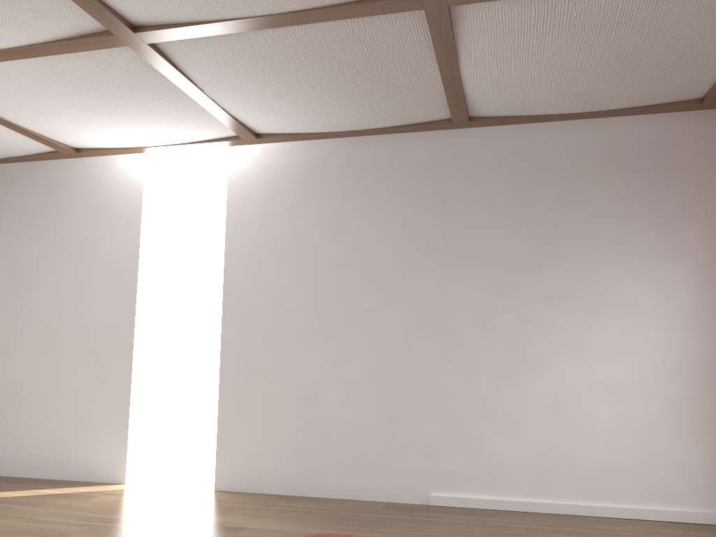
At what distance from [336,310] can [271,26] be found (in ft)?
6.75

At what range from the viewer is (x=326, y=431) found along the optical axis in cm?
416

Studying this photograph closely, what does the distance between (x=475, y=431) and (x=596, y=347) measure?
2.99ft

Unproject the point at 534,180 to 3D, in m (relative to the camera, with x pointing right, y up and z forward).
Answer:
(1.16, 0.58, 4.06)

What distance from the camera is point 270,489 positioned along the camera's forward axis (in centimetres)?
420

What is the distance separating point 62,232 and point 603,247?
4.00 meters

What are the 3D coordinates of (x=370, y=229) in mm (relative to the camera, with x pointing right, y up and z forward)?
(89, 268, 4284)

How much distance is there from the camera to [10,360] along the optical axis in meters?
4.84

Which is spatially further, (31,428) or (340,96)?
(31,428)

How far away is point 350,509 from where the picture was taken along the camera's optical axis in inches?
149

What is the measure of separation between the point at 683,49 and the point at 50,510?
4.22 metres

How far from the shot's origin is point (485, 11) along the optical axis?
2.63m

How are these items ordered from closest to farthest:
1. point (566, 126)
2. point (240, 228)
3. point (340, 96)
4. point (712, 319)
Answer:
point (340, 96), point (712, 319), point (566, 126), point (240, 228)

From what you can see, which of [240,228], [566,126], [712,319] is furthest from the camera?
[240,228]

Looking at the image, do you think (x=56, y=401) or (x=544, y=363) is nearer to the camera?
(x=544, y=363)

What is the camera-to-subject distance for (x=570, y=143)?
404cm

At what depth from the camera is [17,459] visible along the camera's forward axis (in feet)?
15.4

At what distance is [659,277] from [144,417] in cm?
374

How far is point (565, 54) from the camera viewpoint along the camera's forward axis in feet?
9.46

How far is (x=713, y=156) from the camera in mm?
3824

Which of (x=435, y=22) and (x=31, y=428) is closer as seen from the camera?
(x=435, y=22)

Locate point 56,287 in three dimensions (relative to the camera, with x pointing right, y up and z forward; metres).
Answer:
(-2.34, -0.15, 4.83)

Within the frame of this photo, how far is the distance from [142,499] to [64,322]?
1.58 metres
